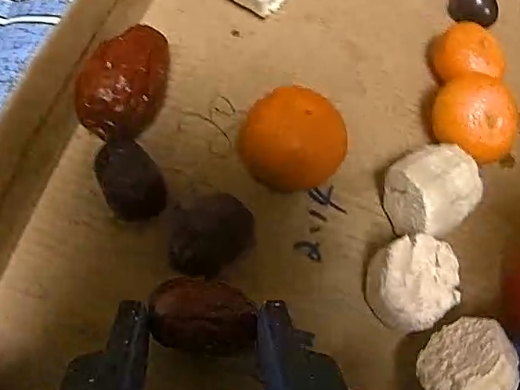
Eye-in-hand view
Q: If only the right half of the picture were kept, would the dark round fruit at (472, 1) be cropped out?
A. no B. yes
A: A
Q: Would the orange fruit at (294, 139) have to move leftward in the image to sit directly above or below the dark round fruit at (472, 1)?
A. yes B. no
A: B
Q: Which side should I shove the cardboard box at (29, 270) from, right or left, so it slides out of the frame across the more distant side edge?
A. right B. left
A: B
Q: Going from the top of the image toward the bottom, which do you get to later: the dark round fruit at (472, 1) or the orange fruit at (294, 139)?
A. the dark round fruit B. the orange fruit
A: B
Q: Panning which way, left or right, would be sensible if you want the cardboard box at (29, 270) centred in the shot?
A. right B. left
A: B
